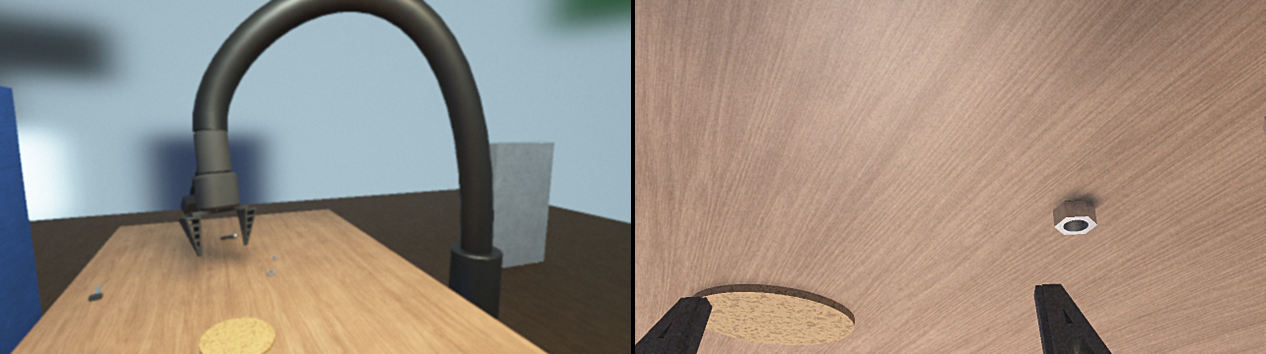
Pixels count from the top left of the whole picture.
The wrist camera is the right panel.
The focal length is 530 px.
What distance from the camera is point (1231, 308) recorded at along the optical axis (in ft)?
0.883

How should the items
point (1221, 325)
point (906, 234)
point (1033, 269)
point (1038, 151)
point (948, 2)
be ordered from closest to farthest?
point (948, 2)
point (1038, 151)
point (906, 234)
point (1033, 269)
point (1221, 325)

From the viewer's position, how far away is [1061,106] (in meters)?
0.144

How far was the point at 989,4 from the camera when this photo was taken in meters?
0.116

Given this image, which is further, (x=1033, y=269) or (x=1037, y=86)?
(x=1033, y=269)

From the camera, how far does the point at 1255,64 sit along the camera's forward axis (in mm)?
130

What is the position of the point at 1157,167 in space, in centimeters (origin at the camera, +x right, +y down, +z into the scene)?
(6.5, -0.3, 16.6)

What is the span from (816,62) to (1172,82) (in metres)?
0.090

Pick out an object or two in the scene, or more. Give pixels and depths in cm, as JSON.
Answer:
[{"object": "nut", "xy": [1075, 213], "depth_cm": 18.1}, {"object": "coaster", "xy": [776, 314], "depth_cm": 27.7}]

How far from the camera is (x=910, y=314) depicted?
0.937ft

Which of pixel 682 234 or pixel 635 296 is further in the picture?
pixel 635 296

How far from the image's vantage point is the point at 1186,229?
0.201 m

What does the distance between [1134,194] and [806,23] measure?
12.0 centimetres

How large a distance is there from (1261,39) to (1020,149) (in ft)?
0.222

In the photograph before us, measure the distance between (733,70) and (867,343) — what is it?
237 mm

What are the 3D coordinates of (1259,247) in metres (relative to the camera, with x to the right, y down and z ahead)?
(0.124, 0.028, 0.212)

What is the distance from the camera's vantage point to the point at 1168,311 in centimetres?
27.4

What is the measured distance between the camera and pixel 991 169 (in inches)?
6.67
